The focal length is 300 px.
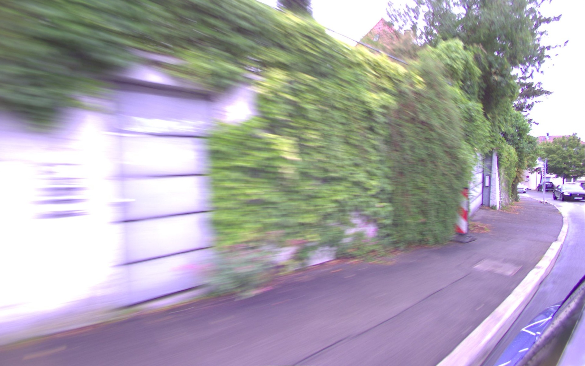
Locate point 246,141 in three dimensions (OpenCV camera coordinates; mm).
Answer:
(-516, -451, 3757)

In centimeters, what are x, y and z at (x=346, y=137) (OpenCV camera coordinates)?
(95, -67, 496)

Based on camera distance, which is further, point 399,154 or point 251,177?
point 399,154

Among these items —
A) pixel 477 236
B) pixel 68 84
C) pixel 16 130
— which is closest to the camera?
pixel 16 130

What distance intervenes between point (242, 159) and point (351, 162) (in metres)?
2.12

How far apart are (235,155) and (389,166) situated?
313 cm

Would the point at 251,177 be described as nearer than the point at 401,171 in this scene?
Yes

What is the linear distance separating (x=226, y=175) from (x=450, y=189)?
4.86m

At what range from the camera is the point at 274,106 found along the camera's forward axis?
3.93 m

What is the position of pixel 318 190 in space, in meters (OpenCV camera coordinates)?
(0.45, 0.15, 4.56)

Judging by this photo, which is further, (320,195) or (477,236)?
(477,236)

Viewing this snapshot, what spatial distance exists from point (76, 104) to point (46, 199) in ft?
2.72

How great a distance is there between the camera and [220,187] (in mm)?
3583

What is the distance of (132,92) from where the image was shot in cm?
303

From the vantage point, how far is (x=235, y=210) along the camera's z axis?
3625 millimetres

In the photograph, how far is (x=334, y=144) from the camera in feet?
15.1

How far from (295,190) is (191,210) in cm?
149

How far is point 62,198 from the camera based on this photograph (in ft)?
8.54

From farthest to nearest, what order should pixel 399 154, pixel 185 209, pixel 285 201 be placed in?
pixel 399 154, pixel 285 201, pixel 185 209

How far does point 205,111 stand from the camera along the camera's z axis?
11.7 feet

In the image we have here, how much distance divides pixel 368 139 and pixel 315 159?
1345 millimetres

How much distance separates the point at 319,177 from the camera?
4.72 metres

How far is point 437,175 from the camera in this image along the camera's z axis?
590cm
